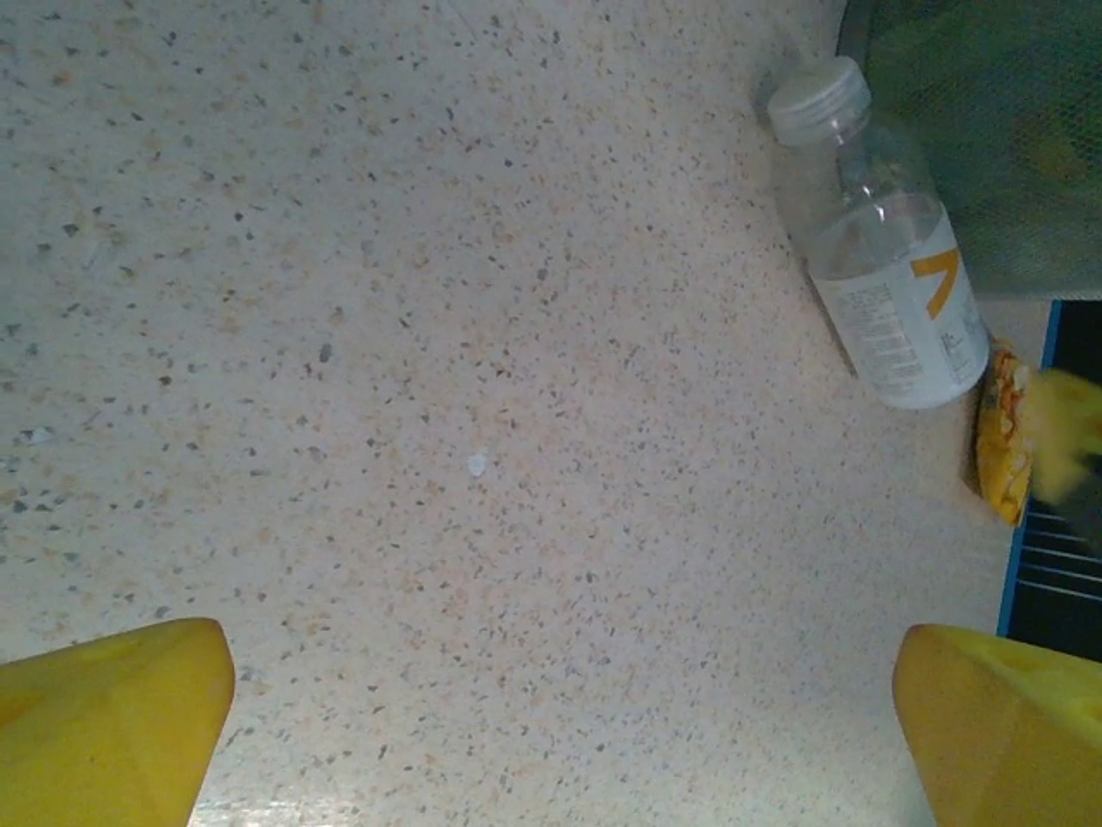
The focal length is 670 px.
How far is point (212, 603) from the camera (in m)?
0.172
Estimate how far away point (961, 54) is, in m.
0.315
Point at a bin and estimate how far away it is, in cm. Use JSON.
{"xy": [999, 140], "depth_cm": 31.5}
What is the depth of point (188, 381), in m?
0.166
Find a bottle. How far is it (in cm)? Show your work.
Pixel: (879, 259)
Edge pixels: (803, 71), (943, 402)
Apparent size = sqrt((943 - 803)**2 + (402 - 71)**2) = 359 px
Real size ~ 18.3 cm
Distance = focal length * real size / apparent size = 670 * 18.3 / 359 = 34.2 cm
